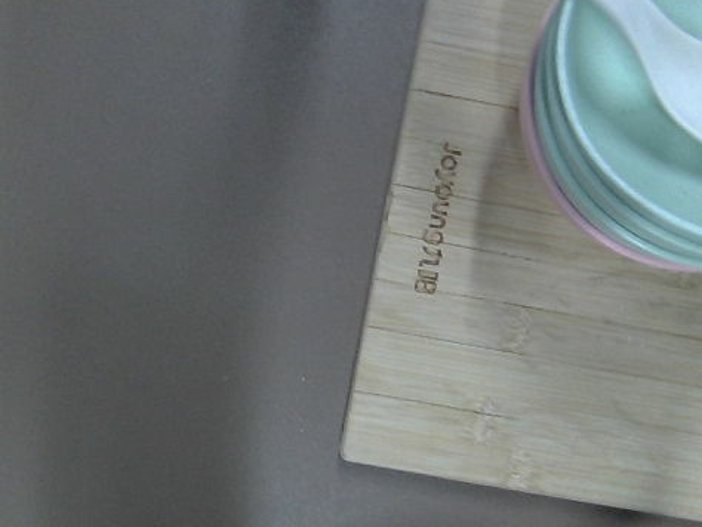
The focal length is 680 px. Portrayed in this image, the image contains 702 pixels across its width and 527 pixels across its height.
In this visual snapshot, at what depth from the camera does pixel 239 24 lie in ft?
1.079

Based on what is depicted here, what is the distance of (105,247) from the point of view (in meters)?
0.324

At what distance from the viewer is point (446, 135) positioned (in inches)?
12.66

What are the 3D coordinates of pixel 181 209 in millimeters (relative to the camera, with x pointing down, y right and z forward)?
(-26, -81, 326)

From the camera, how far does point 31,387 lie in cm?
32.1

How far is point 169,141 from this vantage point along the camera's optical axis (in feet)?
1.070

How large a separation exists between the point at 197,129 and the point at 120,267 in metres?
0.075

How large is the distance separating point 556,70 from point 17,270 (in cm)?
25.3

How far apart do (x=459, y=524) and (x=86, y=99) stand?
27.2 cm

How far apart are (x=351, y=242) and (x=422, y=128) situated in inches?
2.46

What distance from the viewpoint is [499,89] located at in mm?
323

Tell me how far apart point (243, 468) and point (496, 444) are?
0.122 m

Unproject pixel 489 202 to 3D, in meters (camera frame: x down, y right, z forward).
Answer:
(-0.029, 0.065, 0.323)

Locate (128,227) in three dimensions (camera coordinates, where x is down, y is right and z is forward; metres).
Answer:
(-0.017, -0.106, 0.325)

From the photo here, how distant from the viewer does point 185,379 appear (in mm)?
325

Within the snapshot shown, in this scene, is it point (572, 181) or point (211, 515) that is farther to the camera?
point (211, 515)

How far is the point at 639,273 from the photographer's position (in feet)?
1.080

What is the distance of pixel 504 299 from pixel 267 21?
0.174m

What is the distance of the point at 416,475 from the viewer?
33.0 centimetres

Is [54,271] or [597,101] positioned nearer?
[597,101]
